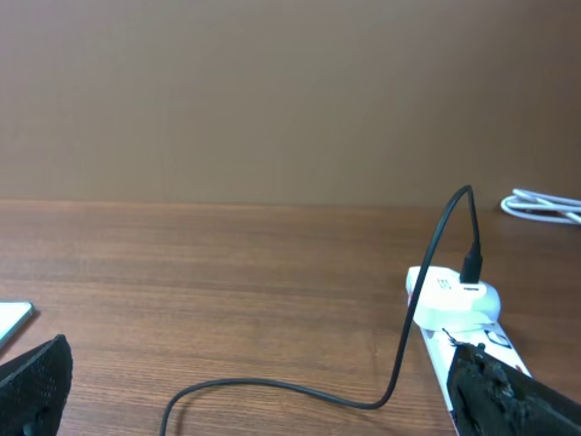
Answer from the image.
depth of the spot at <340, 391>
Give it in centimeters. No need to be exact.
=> Depth: 31 cm.
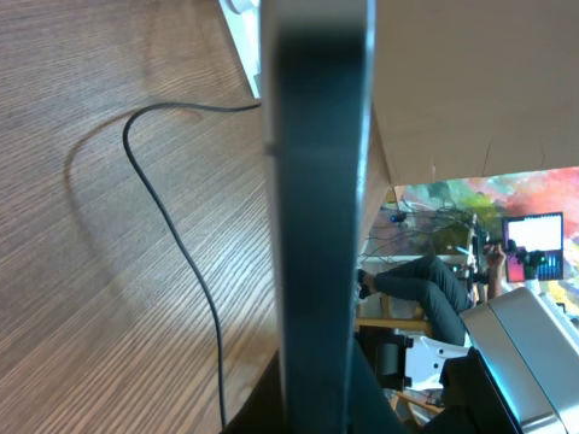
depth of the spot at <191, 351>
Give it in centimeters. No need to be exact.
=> Depth: 41 cm.
